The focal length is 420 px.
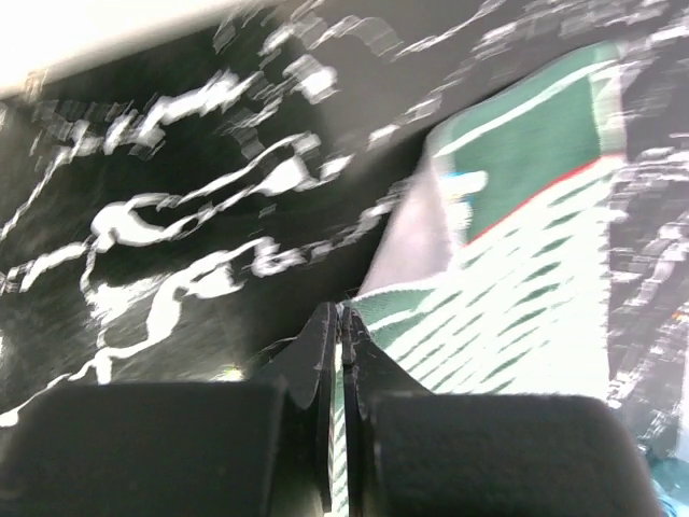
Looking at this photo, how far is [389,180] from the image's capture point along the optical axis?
0.241 metres

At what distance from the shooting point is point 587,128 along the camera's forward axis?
0.320m

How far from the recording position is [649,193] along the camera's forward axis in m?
0.420

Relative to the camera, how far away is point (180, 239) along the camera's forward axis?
0.616ft

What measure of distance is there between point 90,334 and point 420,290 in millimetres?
184

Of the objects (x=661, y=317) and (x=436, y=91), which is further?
(x=661, y=317)

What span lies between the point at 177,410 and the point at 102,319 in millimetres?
172

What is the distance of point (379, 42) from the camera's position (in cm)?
21.3

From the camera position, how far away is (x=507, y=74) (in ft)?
0.879

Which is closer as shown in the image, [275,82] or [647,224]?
[275,82]

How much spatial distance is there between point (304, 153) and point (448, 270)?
0.126 meters

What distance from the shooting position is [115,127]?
0.163 meters

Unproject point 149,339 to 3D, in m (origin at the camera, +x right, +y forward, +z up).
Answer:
(-0.091, 0.193, -0.036)

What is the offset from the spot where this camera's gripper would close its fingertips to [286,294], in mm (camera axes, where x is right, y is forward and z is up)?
(-30, 76, 2)

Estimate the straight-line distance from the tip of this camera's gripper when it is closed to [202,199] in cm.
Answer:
8.8

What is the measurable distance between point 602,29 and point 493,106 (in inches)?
4.99

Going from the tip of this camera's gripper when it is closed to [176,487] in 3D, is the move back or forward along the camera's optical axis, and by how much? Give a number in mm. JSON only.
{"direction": "back", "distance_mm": 116}

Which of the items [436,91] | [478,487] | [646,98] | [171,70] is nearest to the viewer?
[478,487]

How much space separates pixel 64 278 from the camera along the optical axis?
0.167 m

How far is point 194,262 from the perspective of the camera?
19.4cm

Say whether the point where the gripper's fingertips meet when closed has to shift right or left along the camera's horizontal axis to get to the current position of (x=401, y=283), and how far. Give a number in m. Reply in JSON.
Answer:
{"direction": "right", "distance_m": 0.036}

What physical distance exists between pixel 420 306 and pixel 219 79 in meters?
0.180

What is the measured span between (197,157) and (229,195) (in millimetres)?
22

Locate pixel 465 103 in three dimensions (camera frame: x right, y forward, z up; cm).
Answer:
(7.3, 25.6, 9.7)

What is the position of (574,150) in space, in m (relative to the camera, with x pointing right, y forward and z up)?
(0.172, 0.314, 0.085)

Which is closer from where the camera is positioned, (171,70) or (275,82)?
(171,70)

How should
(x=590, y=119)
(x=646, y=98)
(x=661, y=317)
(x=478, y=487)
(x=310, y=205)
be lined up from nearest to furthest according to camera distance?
(x=478, y=487) < (x=310, y=205) < (x=590, y=119) < (x=646, y=98) < (x=661, y=317)
